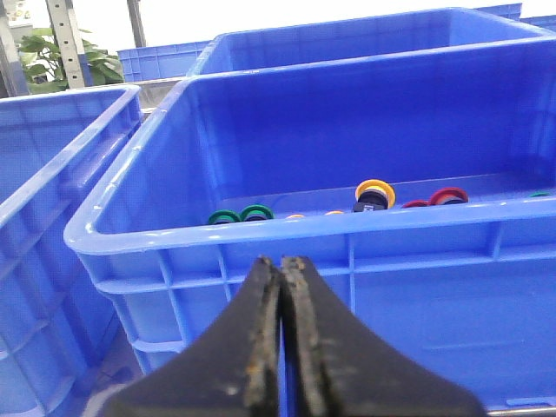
For the red button near x=449, y=195 to line up with the gripper, a person would need to move it in this view to the left.
Distance to the camera of the red button near x=449, y=195, compared with the blue crate near x=261, y=235: farther.
From the camera's view, the yellow button near x=375, y=192 is located, with respect to the hand, on the right.
To get the blue crate near x=261, y=235 to the position of the yellow button near x=375, y=192, move it in camera terms 3.9 inches to the right, 0.8 inches up and 8.3 inches forward.
